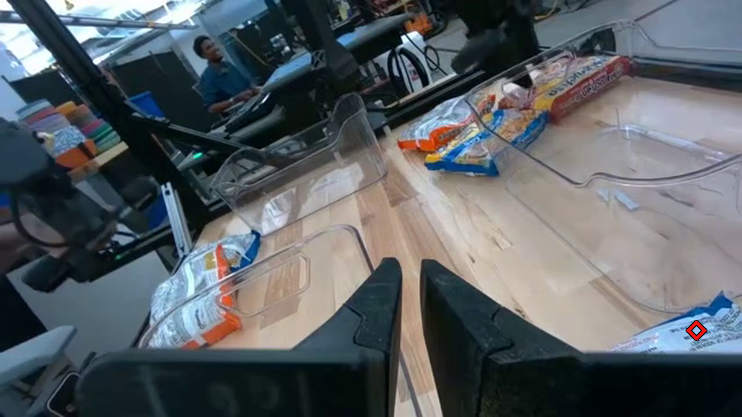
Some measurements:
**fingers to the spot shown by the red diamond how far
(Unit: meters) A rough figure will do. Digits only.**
0.12

